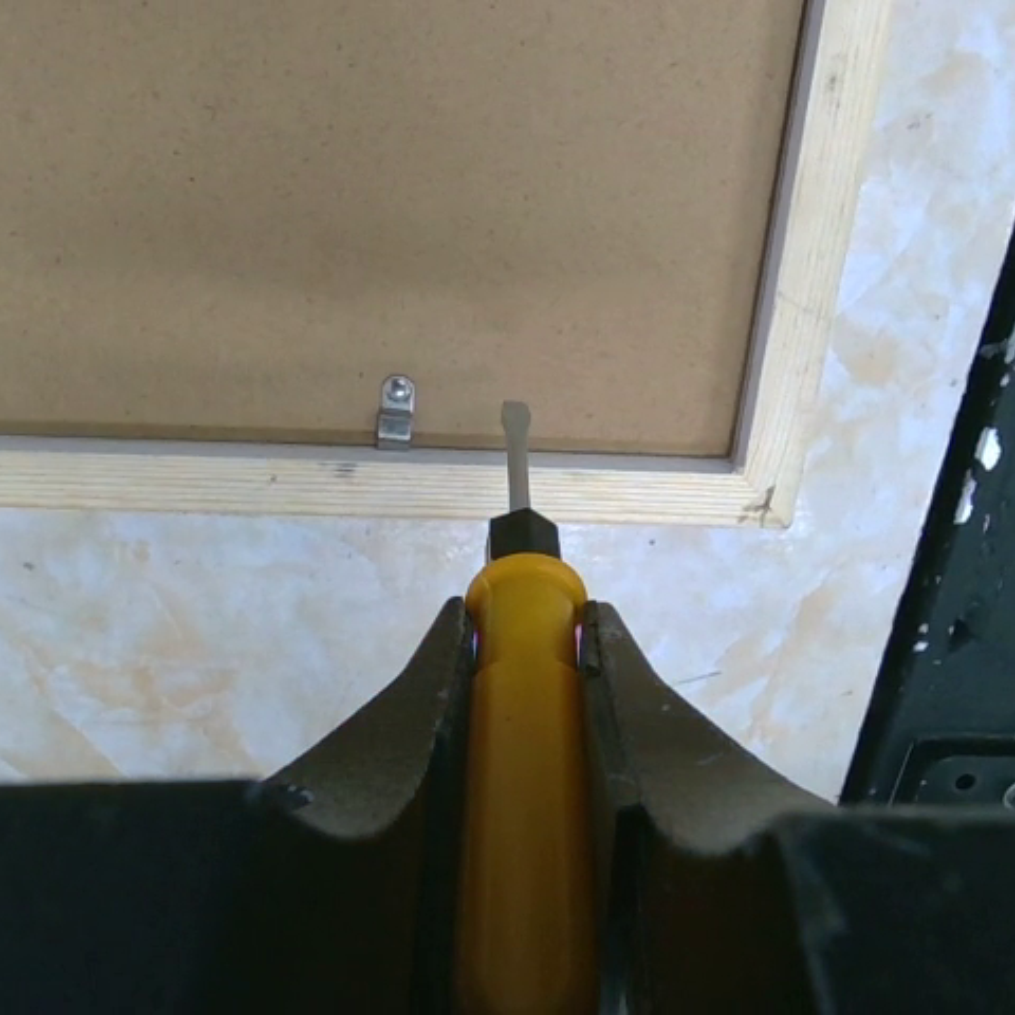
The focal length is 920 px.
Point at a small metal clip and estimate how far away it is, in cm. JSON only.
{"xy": [398, 413], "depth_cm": 22.1}
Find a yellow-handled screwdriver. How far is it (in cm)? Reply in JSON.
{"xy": [525, 804], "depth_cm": 9.9}
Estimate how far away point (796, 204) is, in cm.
19.9
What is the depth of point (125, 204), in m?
0.195
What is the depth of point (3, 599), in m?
0.243
